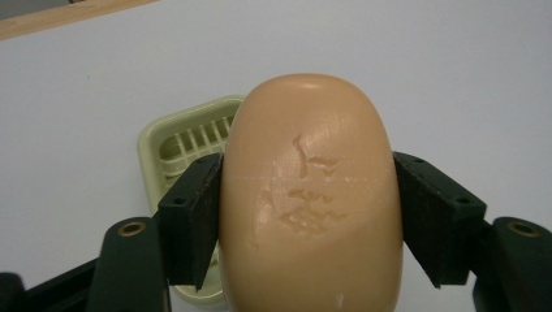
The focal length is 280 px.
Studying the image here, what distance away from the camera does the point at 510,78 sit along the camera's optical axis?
25.0 cm

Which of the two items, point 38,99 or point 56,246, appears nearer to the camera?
point 56,246

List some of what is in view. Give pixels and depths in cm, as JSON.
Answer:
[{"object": "tan soap bar", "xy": [311, 200], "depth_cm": 7.0}, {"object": "pale green soap dish", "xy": [171, 139], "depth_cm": 19.0}]

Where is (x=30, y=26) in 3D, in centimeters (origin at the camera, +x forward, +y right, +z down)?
(28.5, -24.9, -13.2)

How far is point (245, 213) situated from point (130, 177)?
160mm

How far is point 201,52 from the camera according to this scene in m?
0.266

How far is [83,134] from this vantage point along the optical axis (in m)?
0.218

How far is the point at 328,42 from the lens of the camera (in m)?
0.273

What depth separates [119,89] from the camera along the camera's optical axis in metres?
0.242

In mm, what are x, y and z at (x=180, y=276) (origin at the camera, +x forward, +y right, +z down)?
(68, -23, 29)

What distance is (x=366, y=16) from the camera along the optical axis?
0.966 feet

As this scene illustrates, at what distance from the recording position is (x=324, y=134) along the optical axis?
0.077 m

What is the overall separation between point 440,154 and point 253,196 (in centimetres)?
19.0

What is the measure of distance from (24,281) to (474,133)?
12.68 inches

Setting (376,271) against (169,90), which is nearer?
(376,271)

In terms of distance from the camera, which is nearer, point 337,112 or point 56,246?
point 337,112

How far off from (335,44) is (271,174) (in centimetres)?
23.6

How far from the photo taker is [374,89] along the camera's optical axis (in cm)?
24.3
